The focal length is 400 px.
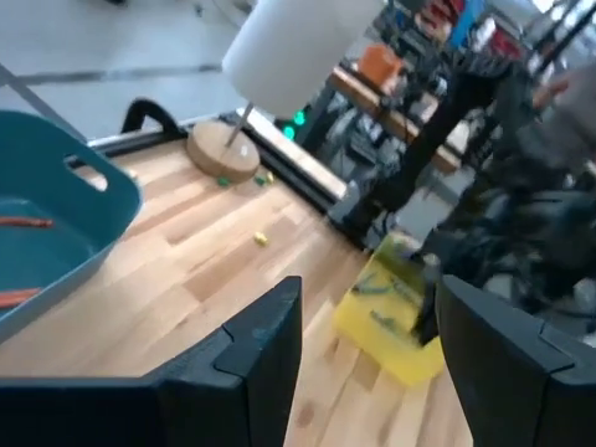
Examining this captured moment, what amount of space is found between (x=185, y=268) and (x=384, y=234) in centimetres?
43.3

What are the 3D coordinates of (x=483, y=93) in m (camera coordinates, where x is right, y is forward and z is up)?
(0.305, 0.635, 0.214)

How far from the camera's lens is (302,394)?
525mm

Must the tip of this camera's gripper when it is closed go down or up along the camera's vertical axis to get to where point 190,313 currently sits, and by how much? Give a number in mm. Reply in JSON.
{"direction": "down", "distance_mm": 97}

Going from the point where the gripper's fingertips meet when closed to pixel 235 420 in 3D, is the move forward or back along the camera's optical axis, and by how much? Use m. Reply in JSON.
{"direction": "back", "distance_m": 0.051}

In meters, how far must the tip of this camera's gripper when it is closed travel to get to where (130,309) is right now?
0.457

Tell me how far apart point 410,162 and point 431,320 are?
0.359 metres

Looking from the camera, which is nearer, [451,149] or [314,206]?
[314,206]

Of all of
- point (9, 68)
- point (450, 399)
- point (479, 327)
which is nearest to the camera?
point (479, 327)

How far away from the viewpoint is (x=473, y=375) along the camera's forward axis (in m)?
0.081

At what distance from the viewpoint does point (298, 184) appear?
88.1 cm

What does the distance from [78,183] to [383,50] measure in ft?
6.041

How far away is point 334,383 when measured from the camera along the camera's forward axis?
22.08 inches

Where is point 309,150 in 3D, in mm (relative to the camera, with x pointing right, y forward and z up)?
(78, 2502, 449)

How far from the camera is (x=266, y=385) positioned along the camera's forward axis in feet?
0.232

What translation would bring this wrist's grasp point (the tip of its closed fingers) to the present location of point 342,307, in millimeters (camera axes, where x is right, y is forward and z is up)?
(51, 531, -114)

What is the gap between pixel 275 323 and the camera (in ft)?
0.254

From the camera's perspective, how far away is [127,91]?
2.537 meters

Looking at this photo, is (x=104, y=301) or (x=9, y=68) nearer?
(x=104, y=301)

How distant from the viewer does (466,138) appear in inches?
77.32

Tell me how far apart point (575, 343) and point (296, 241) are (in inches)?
27.18

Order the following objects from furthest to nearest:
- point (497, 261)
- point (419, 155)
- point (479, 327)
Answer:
1. point (419, 155)
2. point (497, 261)
3. point (479, 327)

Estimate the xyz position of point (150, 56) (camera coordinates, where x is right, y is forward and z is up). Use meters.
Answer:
(-1.055, 3.017, 1.207)

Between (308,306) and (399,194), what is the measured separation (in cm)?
28.9

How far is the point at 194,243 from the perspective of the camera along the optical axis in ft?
2.058

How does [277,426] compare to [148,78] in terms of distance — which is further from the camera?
[148,78]

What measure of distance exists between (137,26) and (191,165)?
3.072 m
